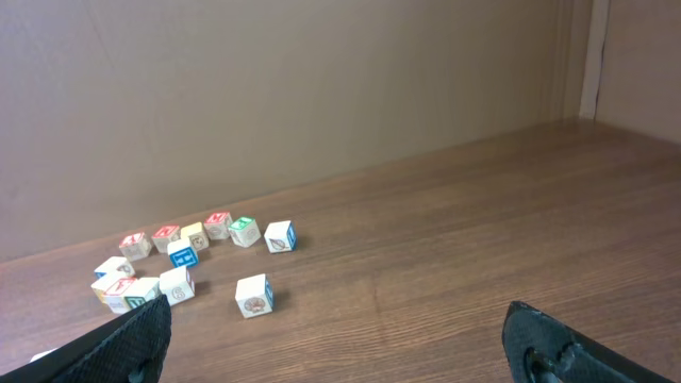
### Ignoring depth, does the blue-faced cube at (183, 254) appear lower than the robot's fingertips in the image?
no

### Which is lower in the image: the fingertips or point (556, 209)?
the fingertips

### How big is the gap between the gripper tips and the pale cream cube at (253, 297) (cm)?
27.6 cm

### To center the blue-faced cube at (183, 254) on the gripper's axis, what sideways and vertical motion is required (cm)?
left by 20.9 cm and down by 20.0 cm

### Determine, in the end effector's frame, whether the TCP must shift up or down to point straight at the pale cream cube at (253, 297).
down

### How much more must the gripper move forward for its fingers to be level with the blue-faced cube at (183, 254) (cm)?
31.2 cm

